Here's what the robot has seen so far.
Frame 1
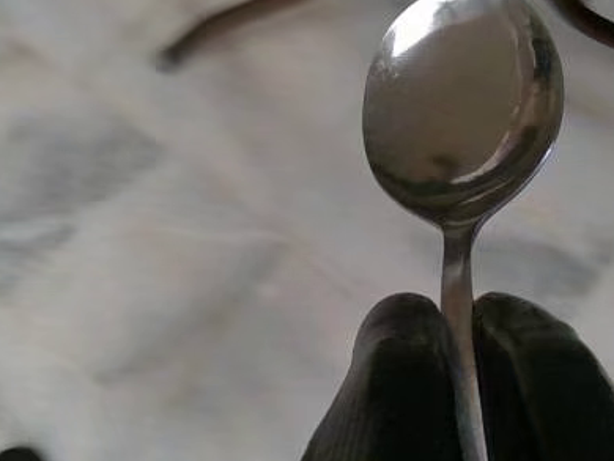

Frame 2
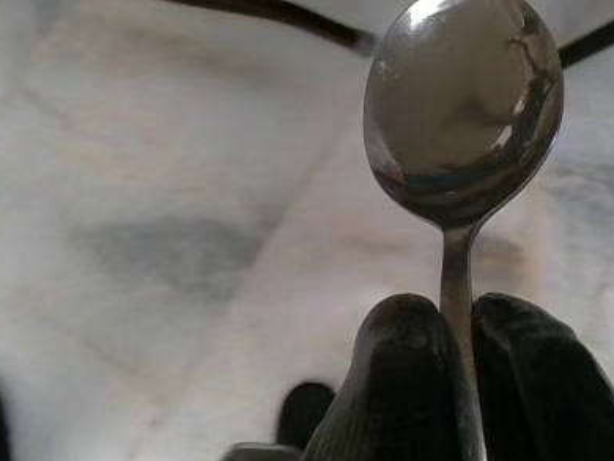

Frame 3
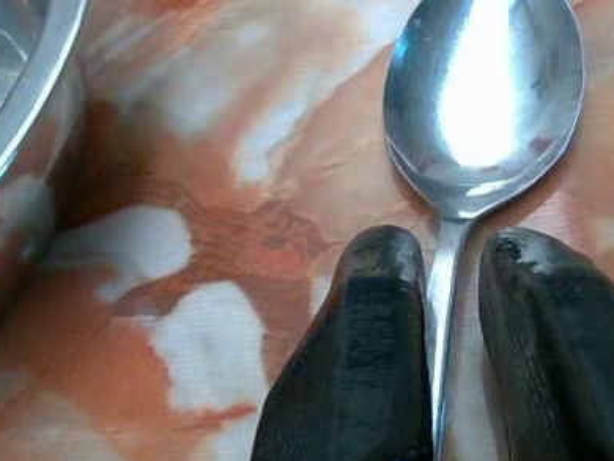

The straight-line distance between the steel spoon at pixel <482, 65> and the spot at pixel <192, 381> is 8.1 cm.
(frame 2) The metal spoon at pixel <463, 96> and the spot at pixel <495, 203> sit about 2.1 cm from each other.
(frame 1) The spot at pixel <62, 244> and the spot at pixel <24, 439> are 21.5 cm apart.
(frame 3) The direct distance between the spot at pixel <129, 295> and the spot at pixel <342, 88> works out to 6.1 cm.
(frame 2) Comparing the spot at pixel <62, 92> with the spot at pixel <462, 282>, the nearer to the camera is the spot at pixel <462, 282>.
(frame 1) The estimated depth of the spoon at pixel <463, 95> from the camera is 11.4 cm.
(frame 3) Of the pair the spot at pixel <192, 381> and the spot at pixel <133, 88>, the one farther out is the spot at pixel <133, 88>.
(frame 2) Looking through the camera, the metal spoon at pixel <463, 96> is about 11.6 cm away.
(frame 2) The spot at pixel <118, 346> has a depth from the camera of 66.2 cm.
